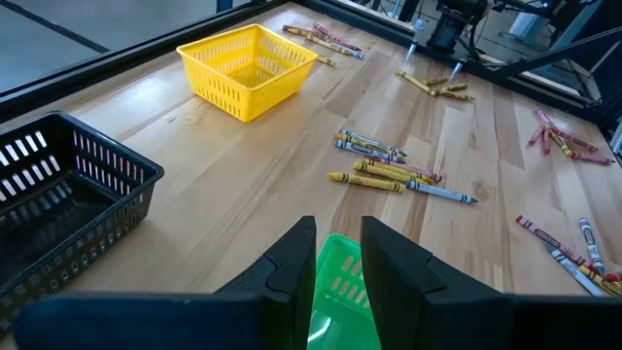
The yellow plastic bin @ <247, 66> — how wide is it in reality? That'd be about 135 millimetres.
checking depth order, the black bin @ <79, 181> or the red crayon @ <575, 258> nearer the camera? The black bin.
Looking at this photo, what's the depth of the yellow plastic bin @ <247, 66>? The camera is 469 millimetres from the yellow plastic bin @ <247, 66>.
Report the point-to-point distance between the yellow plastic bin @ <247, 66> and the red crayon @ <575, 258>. I get 482 millimetres.
